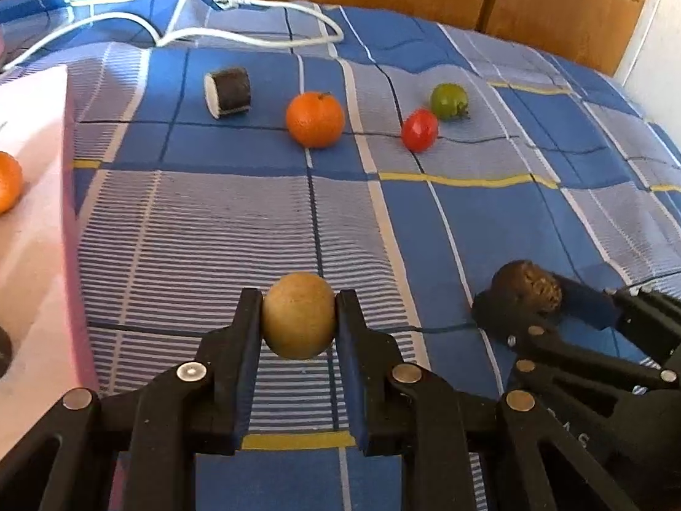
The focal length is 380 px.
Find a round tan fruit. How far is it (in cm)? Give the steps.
Location: (297, 305)
Edge pixels: (298, 272), (298, 359)
Apparent size = 359 - 272 = 87 px
True size: about 2.6 cm
Depth = focal length * true size / apparent size = 380 * 2.6 / 87 = 11.4 cm
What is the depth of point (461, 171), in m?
0.247
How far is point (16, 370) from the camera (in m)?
0.120
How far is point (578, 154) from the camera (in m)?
0.287
